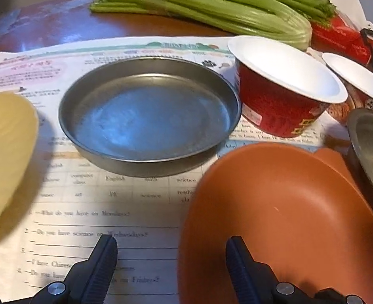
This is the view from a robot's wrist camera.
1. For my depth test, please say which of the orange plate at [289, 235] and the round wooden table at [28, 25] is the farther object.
Given the orange plate at [289, 235] and the round wooden table at [28, 25], the farther one from the lens is the round wooden table.
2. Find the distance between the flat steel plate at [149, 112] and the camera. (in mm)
The flat steel plate at [149, 112] is at a depth of 197 mm.
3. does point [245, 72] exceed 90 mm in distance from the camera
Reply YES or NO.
YES
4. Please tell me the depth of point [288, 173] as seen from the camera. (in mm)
The z-distance from the camera to point [288, 173] is 149 mm.
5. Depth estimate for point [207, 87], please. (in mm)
The camera is separated from point [207, 87] by 223 mm.
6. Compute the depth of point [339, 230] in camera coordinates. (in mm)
The camera sees point [339, 230] at a depth of 133 mm.
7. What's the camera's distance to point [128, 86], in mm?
Judging by eye, point [128, 86] is 219 mm from the camera.
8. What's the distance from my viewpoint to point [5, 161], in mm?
The distance from the camera to point [5, 161] comes out to 138 mm.
